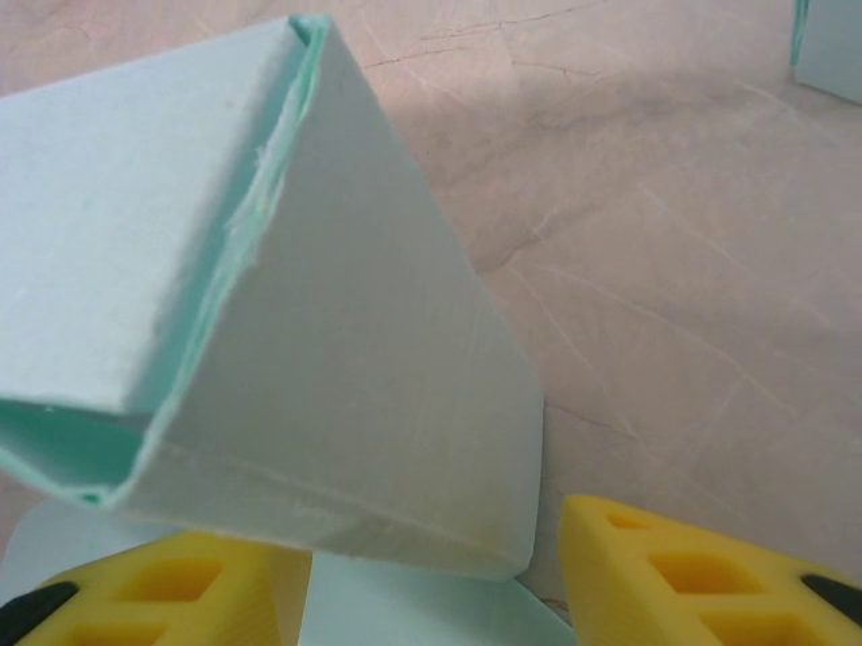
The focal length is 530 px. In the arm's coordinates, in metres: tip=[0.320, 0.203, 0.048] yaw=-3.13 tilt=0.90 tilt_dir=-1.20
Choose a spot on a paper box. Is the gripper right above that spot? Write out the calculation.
Paper box: pixel (259, 346)
Spot straight below the gripper: (433, 524)
Offset right in the image: about 0.010 m, ignoring height (the point only appears left of the landing spot because of the viewpoint)
Offset up in the image: about 0.014 m
Image right, in the arm's axes = (cos(yaw), sin(yaw)) = (cos(-3.13), sin(-3.13)) = (-1.000, -0.012)
Image up, in the arm's axes = (-sin(yaw), cos(yaw)) = (0.012, -1.000)
Move = offset right * image right + offset up * image up = 0.010 * (-1.000, -0.012) + 0.014 * (0.012, -1.000) = (-0.010, -0.014) m
Target = tip + move = (0.320, 0.203) + (-0.010, -0.014) = (0.310, 0.189) m
Distance to move = sqrt((-0.010)^2 + (-0.014)^2) = 0.017 m
Lined up (within 0.02 m)? 0.017 < 0.02, so yes
